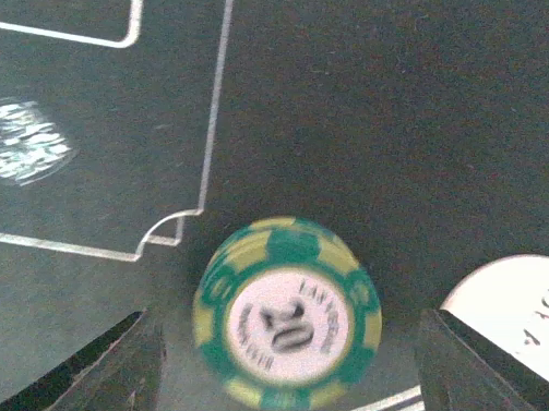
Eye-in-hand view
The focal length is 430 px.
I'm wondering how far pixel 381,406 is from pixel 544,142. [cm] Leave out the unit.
8.0

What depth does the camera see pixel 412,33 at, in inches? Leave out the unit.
3.7

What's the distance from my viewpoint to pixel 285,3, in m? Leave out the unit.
0.093

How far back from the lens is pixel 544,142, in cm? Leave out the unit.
10.0

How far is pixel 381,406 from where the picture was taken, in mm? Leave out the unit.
117

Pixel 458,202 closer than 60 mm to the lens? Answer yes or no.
no

